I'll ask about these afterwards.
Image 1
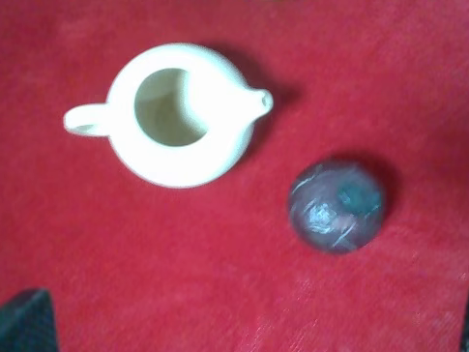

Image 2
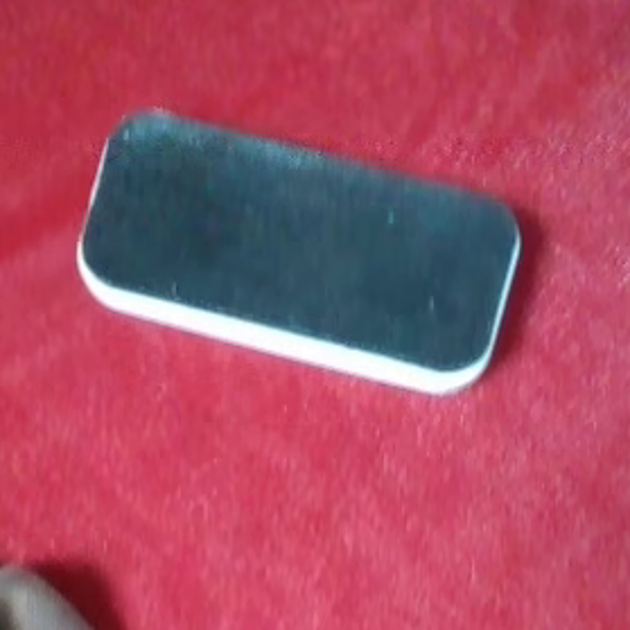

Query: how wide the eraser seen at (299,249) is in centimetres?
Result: 6.1cm
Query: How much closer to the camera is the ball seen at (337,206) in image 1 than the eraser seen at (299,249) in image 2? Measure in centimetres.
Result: 7.3cm
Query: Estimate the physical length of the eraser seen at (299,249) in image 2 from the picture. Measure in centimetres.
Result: 12.8cm
